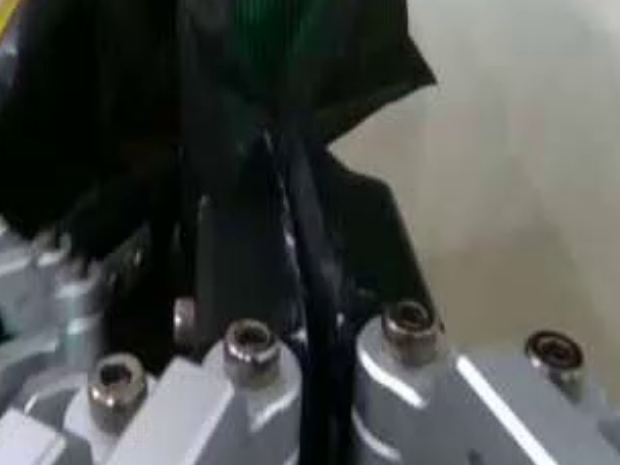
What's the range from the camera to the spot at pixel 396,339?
9.2 cm
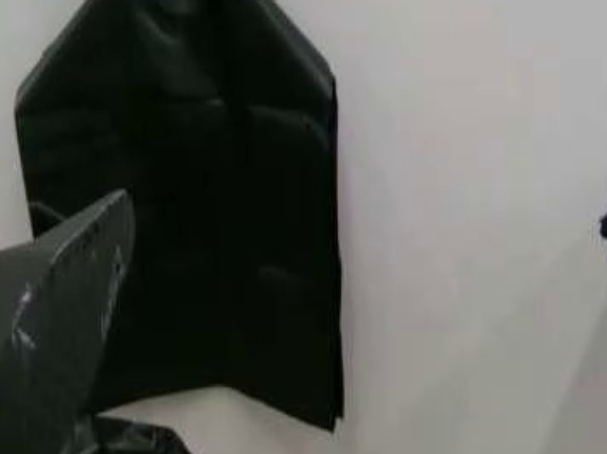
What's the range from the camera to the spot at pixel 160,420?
61.6 cm
